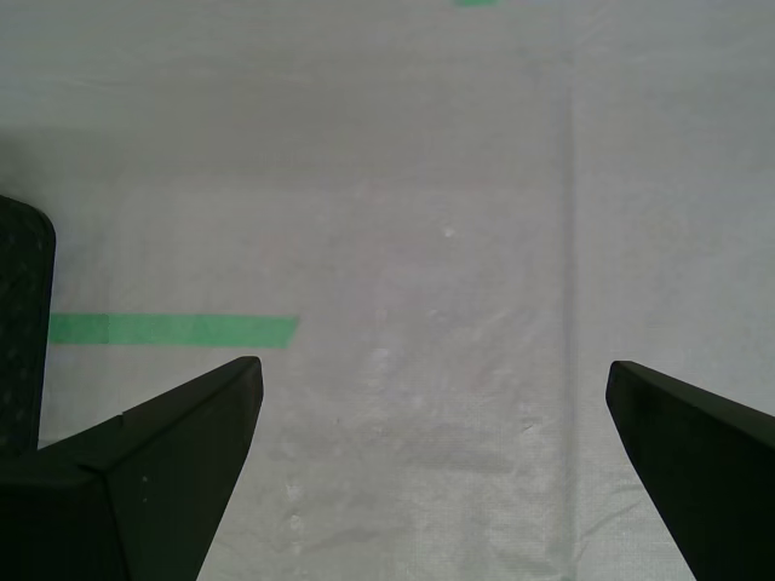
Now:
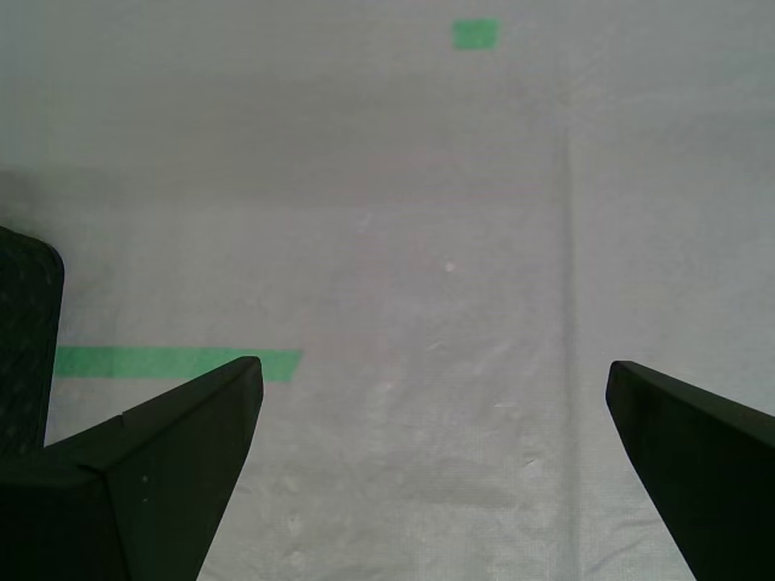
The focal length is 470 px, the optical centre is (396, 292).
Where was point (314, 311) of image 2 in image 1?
[311, 277]
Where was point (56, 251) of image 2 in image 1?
[46, 216]
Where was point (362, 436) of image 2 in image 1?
[360, 402]
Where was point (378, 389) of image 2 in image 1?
[376, 355]
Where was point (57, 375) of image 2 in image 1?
[51, 342]
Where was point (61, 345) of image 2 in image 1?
[54, 312]
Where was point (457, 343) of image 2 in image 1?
[455, 309]
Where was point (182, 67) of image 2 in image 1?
[172, 24]
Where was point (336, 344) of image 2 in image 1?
[333, 310]
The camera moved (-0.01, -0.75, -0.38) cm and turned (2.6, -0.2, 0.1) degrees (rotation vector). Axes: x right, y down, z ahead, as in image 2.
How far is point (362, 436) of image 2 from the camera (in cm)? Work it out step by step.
Match in image 1: (360, 402)
Lens distortion: small
Corrected for the turn = (360, 402) rotated by (-2.6, 0.2, -0.1) degrees = (361, 425)
Disparity in y = 425 - 436 = -11 px
Pixels from centre = 425 - 292 = 133 px
Depth = (focal length × move down - pixels from centre × move ahead) / disparity = (470 × (-0.75) - 133 × (-0.38)) / (-11) = (-352.5 - (-50.54)) / (-11) = -301.96 / (-11) = 27.5 cm
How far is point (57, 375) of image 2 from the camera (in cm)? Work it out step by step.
Match in image 1: (51, 342)
Lens distortion: small
Corrected for the turn = (51, 342) rotated by (-2.6, 0.2, -0.1) degrees = (52, 364)
Disparity in y = 364 - 375 = -11 px
Pixels from centre = 364 - 292 = 72 px
Depth = (focal length × move down - pixels from centre × move ahead) / disparity = (470 × (-0.75) - 72 × (-0.38)) / (-11) = (-352.5 - (-27.36)) / (-11) = -325.14 / (-11) = 29.6 cm
